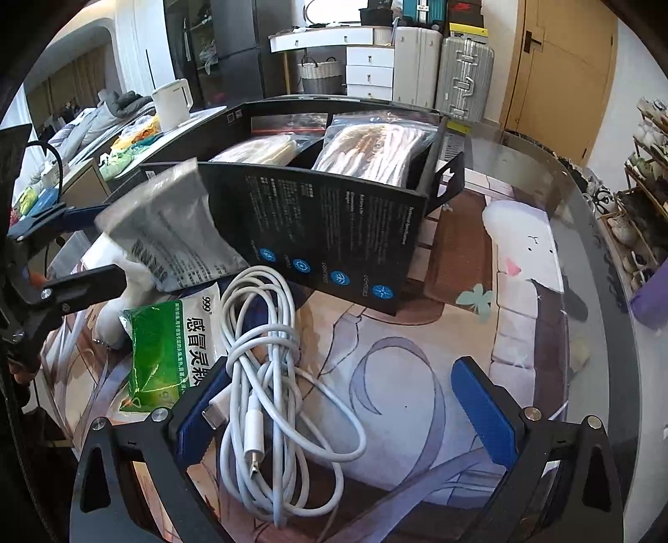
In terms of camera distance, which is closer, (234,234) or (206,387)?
(206,387)

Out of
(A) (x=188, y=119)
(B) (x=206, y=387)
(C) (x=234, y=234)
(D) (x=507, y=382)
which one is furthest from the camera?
(A) (x=188, y=119)

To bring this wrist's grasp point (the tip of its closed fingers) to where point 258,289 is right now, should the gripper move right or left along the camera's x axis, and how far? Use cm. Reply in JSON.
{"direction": "left", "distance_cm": 4.4}

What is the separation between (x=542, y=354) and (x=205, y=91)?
313.2 cm

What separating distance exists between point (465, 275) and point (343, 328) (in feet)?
0.275

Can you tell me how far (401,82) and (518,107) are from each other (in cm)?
106.3

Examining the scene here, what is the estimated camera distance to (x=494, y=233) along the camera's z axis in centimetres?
17.5

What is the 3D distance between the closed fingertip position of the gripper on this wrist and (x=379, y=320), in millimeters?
26

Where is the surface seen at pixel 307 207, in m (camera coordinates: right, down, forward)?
(-0.015, -0.032, 0.097)

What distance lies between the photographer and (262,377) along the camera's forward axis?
0.090 m

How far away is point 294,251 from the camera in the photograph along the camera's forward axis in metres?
0.123

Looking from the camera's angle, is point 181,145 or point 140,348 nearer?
point 140,348

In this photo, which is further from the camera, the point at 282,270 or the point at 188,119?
the point at 188,119

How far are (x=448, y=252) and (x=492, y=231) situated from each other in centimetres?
5.2

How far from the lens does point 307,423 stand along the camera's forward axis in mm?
98

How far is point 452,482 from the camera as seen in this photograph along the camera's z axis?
0.083 m

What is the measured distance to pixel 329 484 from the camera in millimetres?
85

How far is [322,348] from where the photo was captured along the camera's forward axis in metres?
0.123

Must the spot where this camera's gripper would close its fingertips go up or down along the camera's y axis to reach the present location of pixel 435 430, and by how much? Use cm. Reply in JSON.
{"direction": "down", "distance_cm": 2.7}

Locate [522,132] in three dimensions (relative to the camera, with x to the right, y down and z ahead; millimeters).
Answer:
(1524, -1361, 1518)

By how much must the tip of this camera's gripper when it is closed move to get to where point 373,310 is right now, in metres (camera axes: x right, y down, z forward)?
(0.013, -0.025, 0.007)

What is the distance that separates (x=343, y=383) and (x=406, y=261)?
6.1 centimetres

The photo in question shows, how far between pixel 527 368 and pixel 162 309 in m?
0.200

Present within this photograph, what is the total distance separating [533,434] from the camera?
0.051 m

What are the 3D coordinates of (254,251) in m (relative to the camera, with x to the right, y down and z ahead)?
(-0.052, -0.022, 0.138)

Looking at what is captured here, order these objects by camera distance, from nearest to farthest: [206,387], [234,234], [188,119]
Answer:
[206,387], [234,234], [188,119]

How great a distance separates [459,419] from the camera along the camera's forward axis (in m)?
0.100
